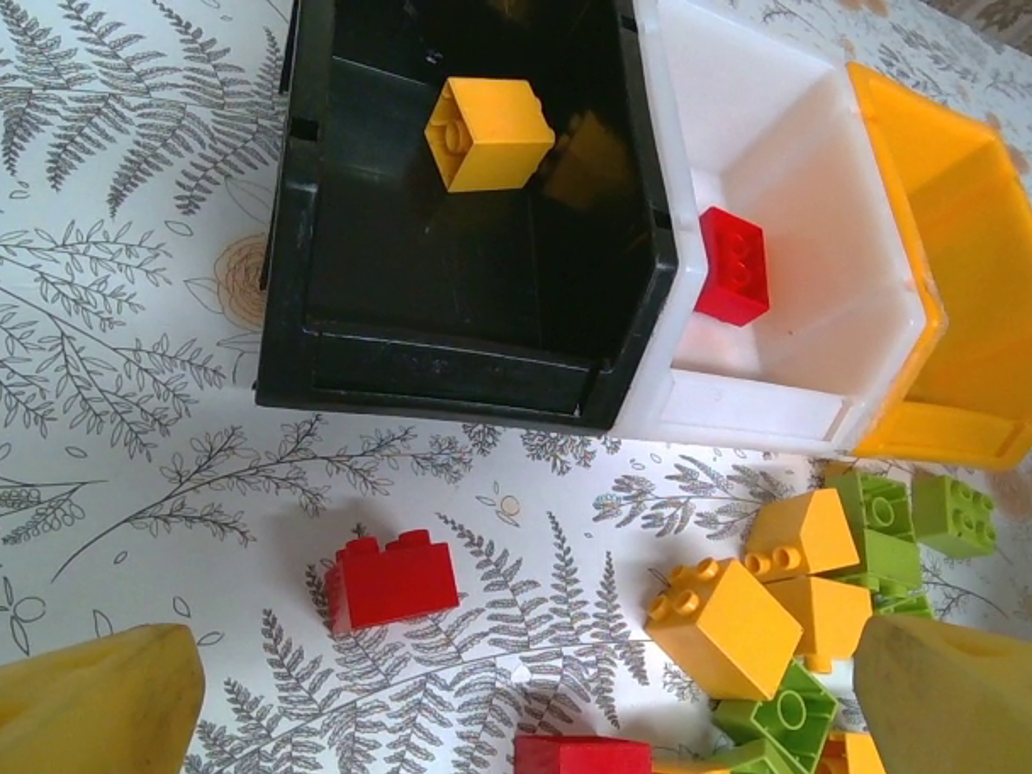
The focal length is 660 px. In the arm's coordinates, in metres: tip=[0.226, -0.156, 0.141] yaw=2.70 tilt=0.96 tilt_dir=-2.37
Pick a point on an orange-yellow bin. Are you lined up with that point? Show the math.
Orange-yellow bin: at (968, 306)
Spot straight below the gripper: (341, 680)
Error right in the picture ~ 0.309 m
Error up in the picture ~ 0.186 m
Picture right, in the arm's axes = (cos(yaw), sin(yaw)) = (cos(2.70), sin(2.70)) = (-0.904, 0.427)
Picture up, in the arm's axes = (-sin(yaw), cos(yaw)) = (-0.427, -0.904)
Move = error right * picture right + error up * picture up = 0.309 * (-0.904, 0.427) + 0.186 * (-0.427, -0.904) = (-0.359, -0.036) m
Target = tip + move = (0.226, -0.156) + (-0.359, -0.036) = (-0.133, -0.192) m
Length of the move = sqrt((-0.359)**2 + (-0.036)**2) = 0.361 m
Lined up (within 0.02 m)? 0.361 >= 0.02, so no
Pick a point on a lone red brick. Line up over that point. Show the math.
Lone red brick: at (391, 581)
Spot straight below the gripper: (341, 680)
Error right in the picture ~ 0.005 m
Error up in the picture ~ 0.025 m
Picture right, in the arm's axes = (cos(yaw), sin(yaw)) = (cos(2.70), sin(2.70)) = (-0.904, 0.427)
Picture up, in the arm's axes = (-sin(yaw), cos(yaw)) = (-0.427, -0.904)
Move = error right * picture right + error up * picture up = 0.005 * (-0.904, 0.427) + 0.025 * (-0.427, -0.904) = (-0.015, -0.020) m
Target = tip + move = (0.226, -0.156) + (-0.015, -0.020) = (0.211, -0.176) m
Length of the move = sqrt((-0.015)**2 + (-0.020)**2) = 0.025 m
Lined up already (within 0.02 m)? 0.025 >= 0.02, so no
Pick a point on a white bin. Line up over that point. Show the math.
White bin: at (781, 153)
Spot straight below the gripper: (341, 680)
Error right in the picture ~ 0.183 m
Error up in the picture ~ 0.240 m
Picture right, in the arm's axes = (cos(yaw), sin(yaw)) = (cos(2.70), sin(2.70)) = (-0.904, 0.427)
Picture up, in the arm's axes = (-sin(yaw), cos(yaw)) = (-0.427, -0.904)
Move = error right * picture right + error up * picture up = 0.183 * (-0.904, 0.427) + 0.240 * (-0.427, -0.904) = (-0.268, -0.139) m
Target = tip + move = (0.226, -0.156) + (-0.268, -0.139) = (-0.042, -0.295) m
Length of the move = sqrt((-0.268)**2 + (-0.139)**2) = 0.302 m
Lined up already (within 0.02 m)? 0.302 >= 0.02, so no
